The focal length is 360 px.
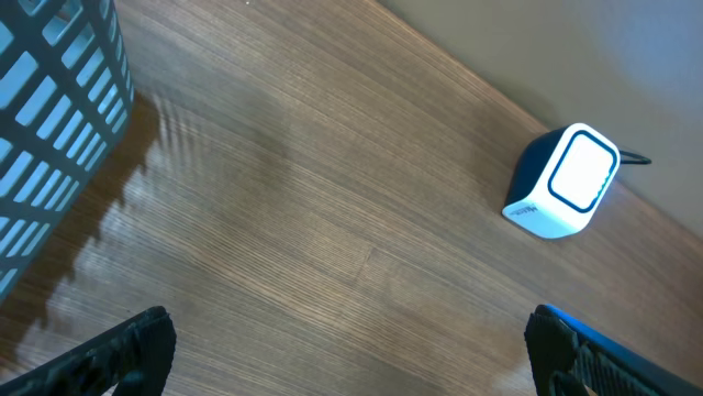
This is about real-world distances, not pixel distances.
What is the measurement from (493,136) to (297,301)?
33.0 cm

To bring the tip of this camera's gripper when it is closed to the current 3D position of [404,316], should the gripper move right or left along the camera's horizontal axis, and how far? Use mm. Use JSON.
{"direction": "right", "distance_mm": 58}

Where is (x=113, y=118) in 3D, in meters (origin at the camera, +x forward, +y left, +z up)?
(0.280, 0.190, 0.064)

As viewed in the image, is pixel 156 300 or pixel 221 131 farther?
pixel 221 131

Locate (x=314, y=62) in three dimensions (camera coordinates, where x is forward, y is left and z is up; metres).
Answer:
(0.413, 0.045, 0.159)

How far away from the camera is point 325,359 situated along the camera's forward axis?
0.357m

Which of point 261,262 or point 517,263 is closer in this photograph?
point 261,262

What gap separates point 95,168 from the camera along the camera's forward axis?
0.299m

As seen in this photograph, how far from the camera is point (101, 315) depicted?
30.5 centimetres

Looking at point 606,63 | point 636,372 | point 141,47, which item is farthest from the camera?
point 606,63

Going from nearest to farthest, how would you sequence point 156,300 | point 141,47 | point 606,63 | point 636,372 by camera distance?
point 636,372 < point 156,300 < point 141,47 < point 606,63

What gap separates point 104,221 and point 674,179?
0.704 m

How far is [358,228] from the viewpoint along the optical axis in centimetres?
39.4

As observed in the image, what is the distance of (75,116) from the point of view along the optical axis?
224 mm

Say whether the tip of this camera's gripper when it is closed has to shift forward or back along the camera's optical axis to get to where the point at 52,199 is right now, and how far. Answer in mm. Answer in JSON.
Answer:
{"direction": "forward", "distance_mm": 152}

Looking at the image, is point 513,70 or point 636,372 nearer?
point 636,372

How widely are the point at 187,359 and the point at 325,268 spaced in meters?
0.150

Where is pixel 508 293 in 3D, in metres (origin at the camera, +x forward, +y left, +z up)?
(0.440, -0.192, -0.116)

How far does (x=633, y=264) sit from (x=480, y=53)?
0.381 metres

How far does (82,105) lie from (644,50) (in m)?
0.507

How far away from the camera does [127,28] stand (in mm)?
353

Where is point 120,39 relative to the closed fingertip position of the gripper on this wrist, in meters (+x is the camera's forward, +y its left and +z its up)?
(0.146, 0.158, 0.143)

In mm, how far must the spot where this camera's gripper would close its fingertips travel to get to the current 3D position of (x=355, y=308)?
292

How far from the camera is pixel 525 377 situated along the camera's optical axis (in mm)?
426

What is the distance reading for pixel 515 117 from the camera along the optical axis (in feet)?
1.627

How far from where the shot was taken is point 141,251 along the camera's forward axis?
323 millimetres

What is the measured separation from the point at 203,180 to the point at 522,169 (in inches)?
15.07
